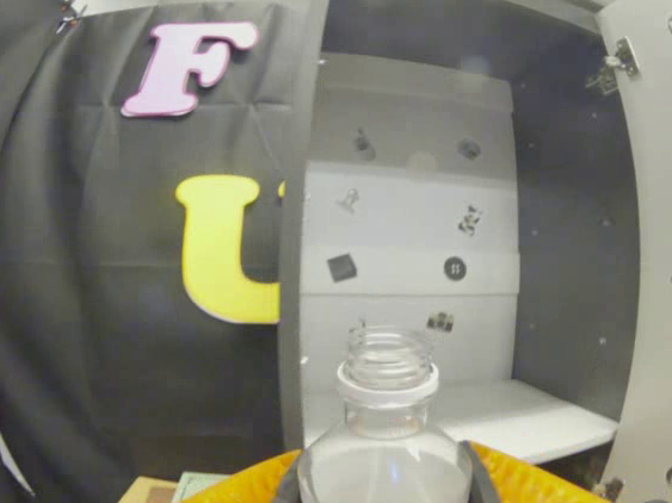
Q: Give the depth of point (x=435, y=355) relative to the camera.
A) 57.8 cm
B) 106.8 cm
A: A
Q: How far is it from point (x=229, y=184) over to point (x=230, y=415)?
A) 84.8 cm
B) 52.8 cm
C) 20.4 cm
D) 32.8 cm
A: B
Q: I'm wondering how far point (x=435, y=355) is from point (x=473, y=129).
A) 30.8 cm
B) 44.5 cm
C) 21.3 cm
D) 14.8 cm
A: B
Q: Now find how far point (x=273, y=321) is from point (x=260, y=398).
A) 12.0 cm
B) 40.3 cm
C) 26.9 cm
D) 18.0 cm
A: D
